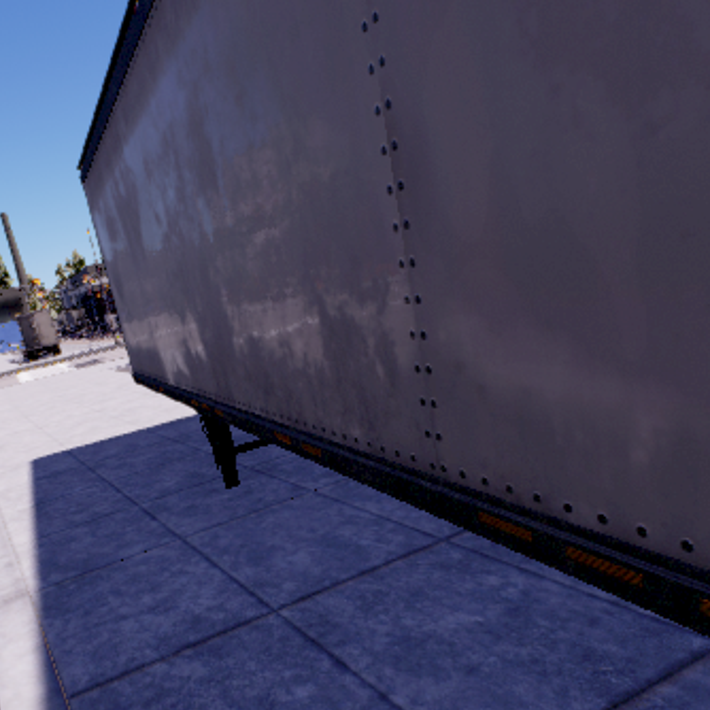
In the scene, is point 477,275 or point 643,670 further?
point 643,670

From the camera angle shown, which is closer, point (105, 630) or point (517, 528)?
point (517, 528)

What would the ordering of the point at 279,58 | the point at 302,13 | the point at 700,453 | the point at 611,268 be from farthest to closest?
the point at 279,58, the point at 302,13, the point at 611,268, the point at 700,453

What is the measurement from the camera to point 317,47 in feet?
8.66

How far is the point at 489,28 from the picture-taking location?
1872 mm

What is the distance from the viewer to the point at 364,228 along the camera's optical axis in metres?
2.61

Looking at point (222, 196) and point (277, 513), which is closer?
point (222, 196)

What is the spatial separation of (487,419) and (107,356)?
3867 centimetres

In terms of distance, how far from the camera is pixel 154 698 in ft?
9.94

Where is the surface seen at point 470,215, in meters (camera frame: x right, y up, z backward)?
(0.30, 0.37, -2.07)

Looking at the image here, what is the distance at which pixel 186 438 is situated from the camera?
9.17 m

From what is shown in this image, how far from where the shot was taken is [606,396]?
1748 millimetres

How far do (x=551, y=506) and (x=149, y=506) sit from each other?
5072 mm

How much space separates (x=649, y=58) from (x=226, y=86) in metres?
2.45

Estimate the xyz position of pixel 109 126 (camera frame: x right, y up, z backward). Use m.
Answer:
(-2.28, 2.05, -6.38)

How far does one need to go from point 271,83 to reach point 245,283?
1.18 metres

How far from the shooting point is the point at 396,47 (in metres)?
2.22

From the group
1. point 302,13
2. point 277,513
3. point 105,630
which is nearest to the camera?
point 302,13

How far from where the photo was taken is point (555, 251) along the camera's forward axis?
1810 millimetres

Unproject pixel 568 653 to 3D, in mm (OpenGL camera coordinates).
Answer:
(931, -1328, -3007)

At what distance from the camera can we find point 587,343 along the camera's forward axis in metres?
1.77

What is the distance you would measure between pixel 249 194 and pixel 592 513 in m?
2.40

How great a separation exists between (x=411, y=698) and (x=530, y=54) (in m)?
2.39
